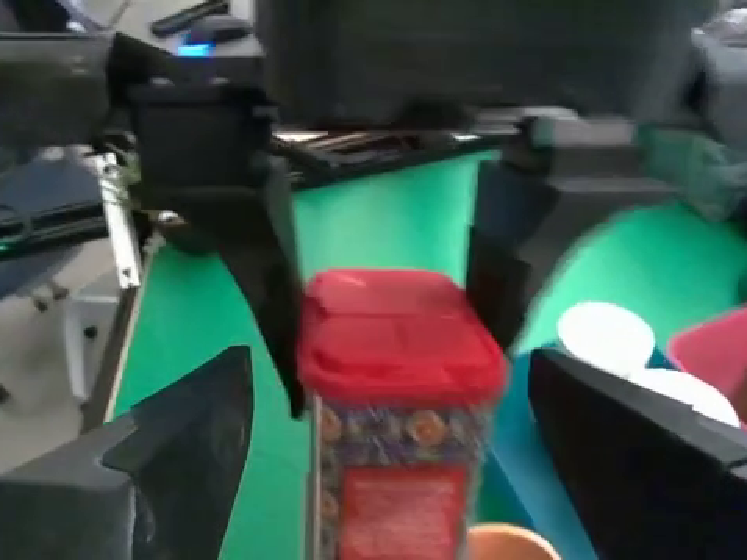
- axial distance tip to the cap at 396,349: 0.008 metres
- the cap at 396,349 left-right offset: right 0.001 metres
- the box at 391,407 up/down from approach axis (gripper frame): down 0.008 metres
